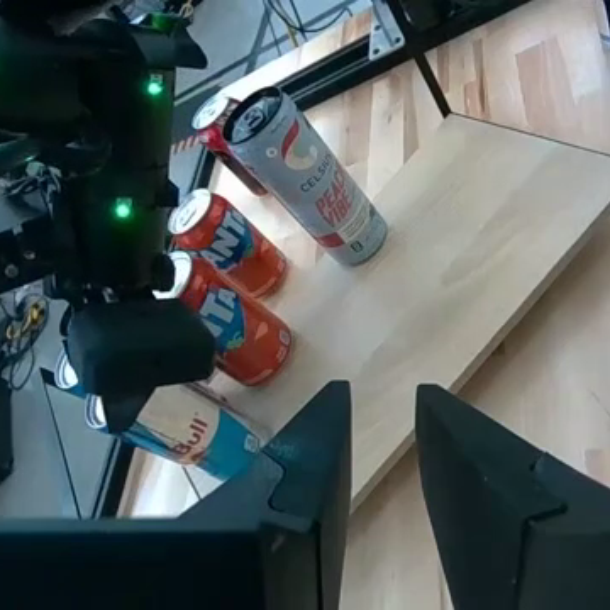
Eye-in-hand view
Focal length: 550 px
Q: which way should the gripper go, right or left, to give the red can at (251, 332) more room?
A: right
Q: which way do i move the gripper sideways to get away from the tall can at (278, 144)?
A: right
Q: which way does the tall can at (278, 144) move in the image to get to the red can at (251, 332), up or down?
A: down
